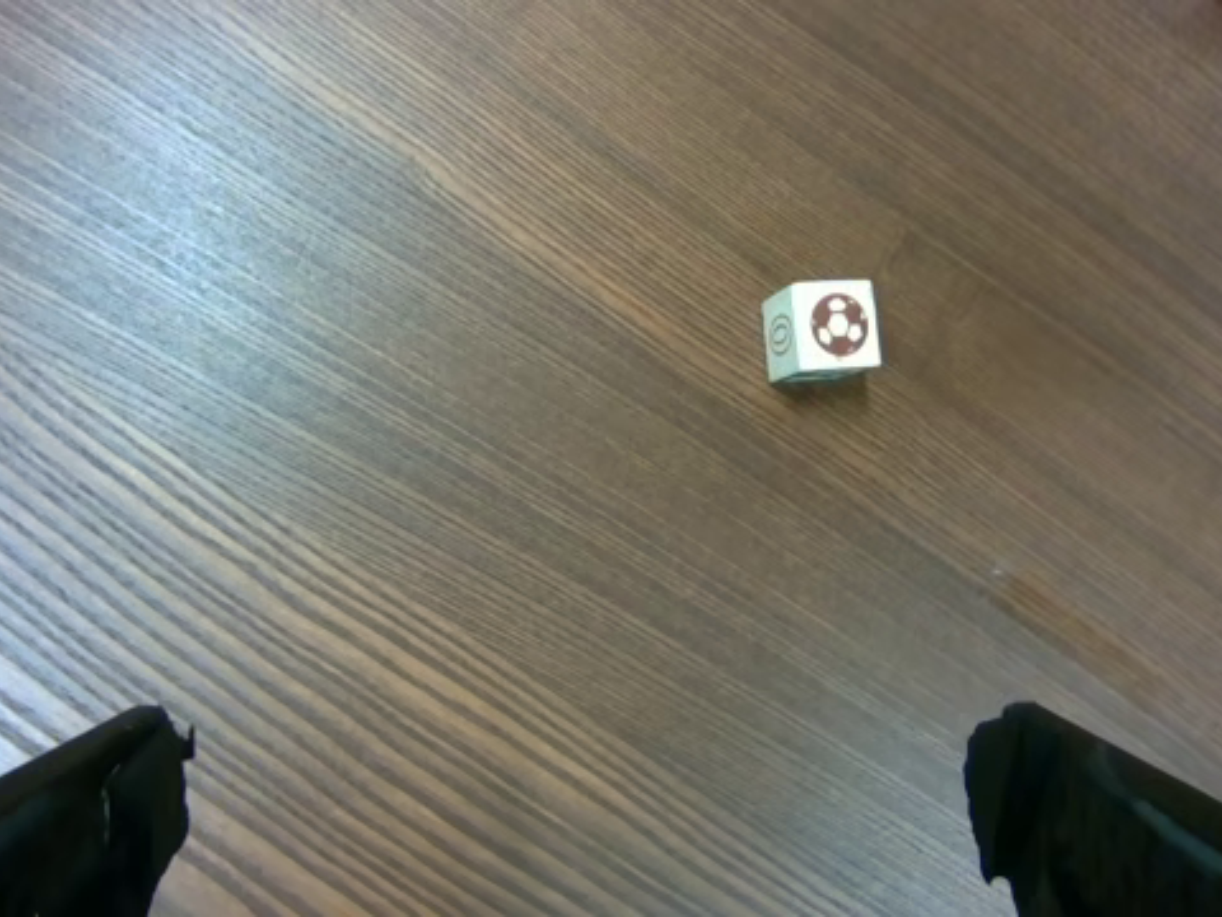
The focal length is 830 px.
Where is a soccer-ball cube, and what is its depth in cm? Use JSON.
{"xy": [823, 334], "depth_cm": 27.7}
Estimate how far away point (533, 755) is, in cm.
28.1
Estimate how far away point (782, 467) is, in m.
0.304
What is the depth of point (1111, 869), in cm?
7.5
